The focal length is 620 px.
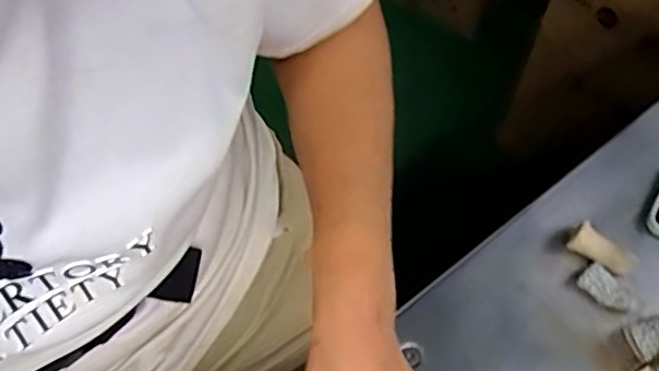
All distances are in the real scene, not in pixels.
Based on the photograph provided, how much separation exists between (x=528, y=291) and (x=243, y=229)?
21.7 centimetres

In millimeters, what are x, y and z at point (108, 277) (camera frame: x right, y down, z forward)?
(-93, 39, 262)

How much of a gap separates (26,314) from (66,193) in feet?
0.204

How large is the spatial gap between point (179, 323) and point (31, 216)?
0.181 m

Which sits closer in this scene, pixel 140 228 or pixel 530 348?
pixel 140 228

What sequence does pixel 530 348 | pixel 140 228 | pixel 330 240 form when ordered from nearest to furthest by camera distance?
pixel 140 228 < pixel 330 240 < pixel 530 348

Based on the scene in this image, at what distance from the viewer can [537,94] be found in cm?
122.5

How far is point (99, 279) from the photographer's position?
26.0 cm

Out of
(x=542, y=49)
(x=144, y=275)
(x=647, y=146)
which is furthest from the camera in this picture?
(x=542, y=49)

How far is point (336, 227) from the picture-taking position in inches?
12.56

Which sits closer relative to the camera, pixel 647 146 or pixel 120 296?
pixel 120 296

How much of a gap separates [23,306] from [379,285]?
0.163 metres

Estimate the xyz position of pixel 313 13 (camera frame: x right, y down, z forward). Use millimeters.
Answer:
(-8, -86, 314)

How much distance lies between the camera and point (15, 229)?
21.2 centimetres

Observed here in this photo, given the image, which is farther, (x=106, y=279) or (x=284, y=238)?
(x=284, y=238)

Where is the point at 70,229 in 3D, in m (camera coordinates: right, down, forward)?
(-0.094, 0.016, 0.227)

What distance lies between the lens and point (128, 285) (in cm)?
27.2

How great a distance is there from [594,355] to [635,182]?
163 millimetres

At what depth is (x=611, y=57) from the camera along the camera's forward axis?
1021 mm

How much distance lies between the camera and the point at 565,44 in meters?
1.101

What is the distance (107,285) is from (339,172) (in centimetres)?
12.9

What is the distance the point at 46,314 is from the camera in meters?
0.253

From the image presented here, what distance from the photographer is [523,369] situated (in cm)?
43.8
